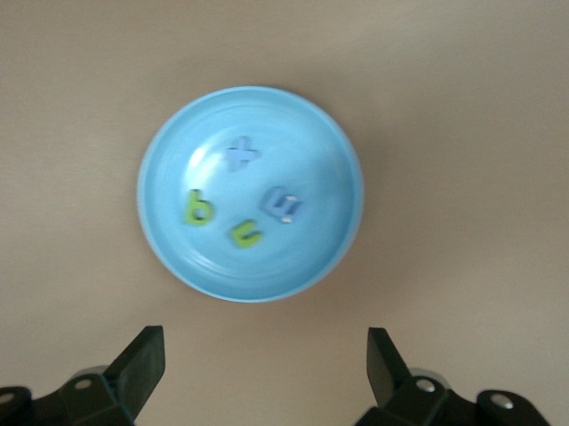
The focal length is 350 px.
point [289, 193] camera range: 0.337 m
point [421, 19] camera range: 0.321 m
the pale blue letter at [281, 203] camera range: 0.337 m
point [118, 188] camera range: 0.318 m
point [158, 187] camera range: 0.311 m
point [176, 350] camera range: 0.369 m
